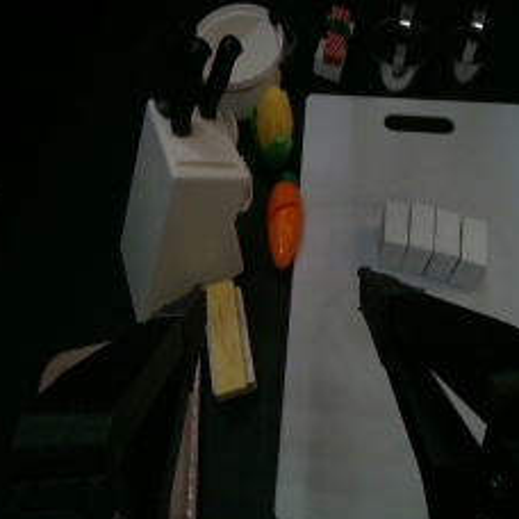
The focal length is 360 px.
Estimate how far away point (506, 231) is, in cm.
35.7
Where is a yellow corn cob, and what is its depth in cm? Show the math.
Position in the image: (274, 117)
Opposite edges: (253, 128), (292, 128)
Size in the image = 292 − 253 = 39 px
Actual size ≈ 4.2 cm
Distance from the camera = focal length × actual size / size in the image = 360 × 4.2 / 39 = 38.8 cm
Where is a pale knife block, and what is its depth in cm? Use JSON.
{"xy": [174, 212], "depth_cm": 26.2}
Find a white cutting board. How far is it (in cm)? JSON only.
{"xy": [344, 217], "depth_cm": 37.3}
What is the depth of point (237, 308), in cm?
31.3
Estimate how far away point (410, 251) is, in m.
0.310
